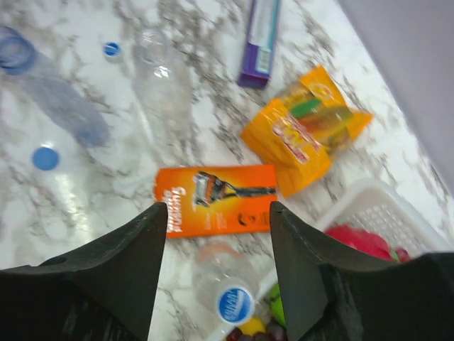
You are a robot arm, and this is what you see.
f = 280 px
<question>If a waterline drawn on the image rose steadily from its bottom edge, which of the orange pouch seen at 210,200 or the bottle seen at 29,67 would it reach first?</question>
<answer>the orange pouch</answer>
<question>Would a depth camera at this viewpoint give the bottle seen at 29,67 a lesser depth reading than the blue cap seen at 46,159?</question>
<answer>yes</answer>
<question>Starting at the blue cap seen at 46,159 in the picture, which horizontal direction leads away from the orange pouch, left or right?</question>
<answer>left</answer>
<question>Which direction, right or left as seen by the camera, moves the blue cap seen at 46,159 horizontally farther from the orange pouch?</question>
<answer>left</answer>
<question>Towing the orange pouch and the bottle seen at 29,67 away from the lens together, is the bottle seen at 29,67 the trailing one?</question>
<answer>yes</answer>
